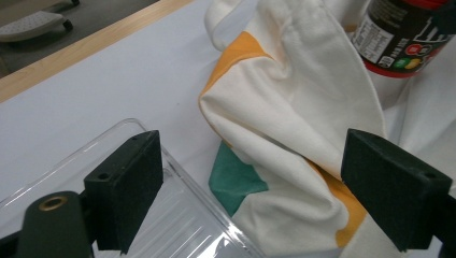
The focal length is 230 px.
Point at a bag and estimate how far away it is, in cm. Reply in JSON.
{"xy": [288, 94], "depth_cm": 19.0}
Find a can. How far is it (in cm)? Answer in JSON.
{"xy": [399, 40], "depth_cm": 17.0}
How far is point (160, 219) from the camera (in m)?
0.196
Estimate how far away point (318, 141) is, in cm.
16.0
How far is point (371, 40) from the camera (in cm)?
18.3
